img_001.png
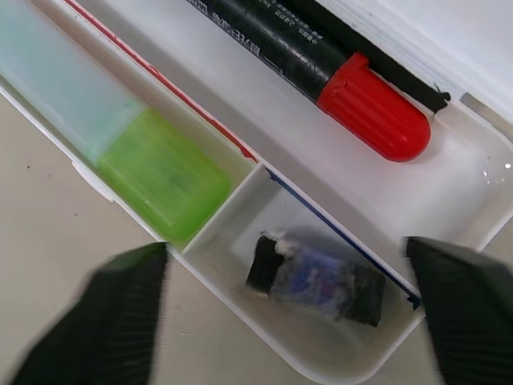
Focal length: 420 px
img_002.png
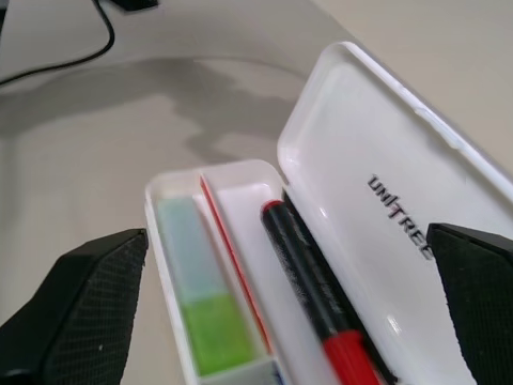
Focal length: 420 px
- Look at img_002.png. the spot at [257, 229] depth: 0.272 metres
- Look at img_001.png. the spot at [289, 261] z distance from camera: 0.123 metres
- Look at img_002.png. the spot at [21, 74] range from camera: 0.394 metres
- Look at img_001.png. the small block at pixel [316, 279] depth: 0.121 metres
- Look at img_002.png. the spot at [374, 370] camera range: 0.194 metres
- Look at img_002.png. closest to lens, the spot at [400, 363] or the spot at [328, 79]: the spot at [400, 363]
